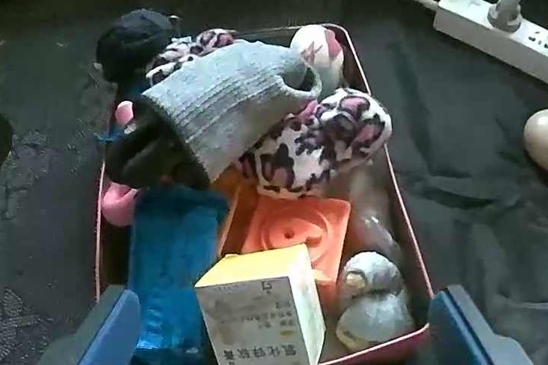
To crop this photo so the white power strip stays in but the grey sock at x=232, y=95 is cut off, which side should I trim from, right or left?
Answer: left
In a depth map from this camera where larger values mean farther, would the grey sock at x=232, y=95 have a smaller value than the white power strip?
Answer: yes
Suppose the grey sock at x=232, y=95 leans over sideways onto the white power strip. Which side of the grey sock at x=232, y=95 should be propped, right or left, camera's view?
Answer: right
